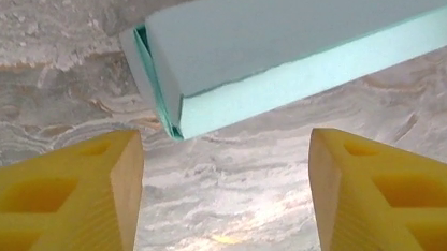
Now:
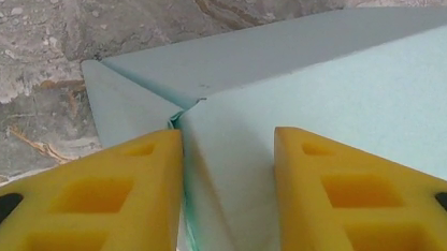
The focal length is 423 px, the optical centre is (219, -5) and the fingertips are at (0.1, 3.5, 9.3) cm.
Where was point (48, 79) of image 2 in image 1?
[95, 52]
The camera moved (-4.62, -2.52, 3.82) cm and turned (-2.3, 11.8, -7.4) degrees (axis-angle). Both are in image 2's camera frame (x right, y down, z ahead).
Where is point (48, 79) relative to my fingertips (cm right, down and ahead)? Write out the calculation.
Same point in image 1: (95, 52)
Lens distortion: small
Without the rotation = (95, 52) rotated by (2.3, -11.8, 7.4) degrees = (-12, 15)
Disparity in y = 15 - 79 = -64 px
Pixels from centre = 15 - (-5) = 20 px
Depth = (focal length × move down - pixels from centre × move ahead) / disparity = (423 × (-2.52) - 20 × 3.82) / (-64) = (-1065.96 - 76.4) / (-64) = -1142.36 / (-64) = 17.8 cm
Right of the camera = (x - centre x) × depth / focal length = (48 - 219) × 17.8 / 423 = -7.2 cm
Down from the camera = (y - centre y) × depth / focal length = (79 - (-5)) × 17.8 / 423 = 3.5 cm
From the fingertips = (right, down, depth) - fingertips = (-7.2, 3.5, 17.8) - (0.1, 3.5, 9.3) = (-7.3, 0.0, 8.5) cm
If I closed now, would that point be between the fingertips? no
